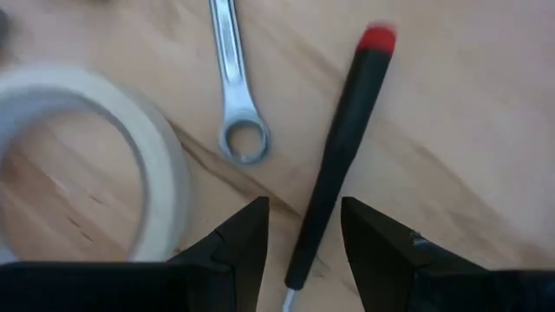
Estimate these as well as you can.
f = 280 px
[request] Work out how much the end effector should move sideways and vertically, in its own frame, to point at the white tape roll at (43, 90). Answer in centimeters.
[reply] 10.2cm to the left and 4.2cm up.
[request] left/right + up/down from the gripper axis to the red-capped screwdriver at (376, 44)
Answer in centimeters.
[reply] 2.7cm to the right and 5.9cm up.
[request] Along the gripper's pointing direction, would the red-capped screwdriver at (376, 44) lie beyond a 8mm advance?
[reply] Yep.
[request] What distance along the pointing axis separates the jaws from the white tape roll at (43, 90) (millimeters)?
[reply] Around 14mm.
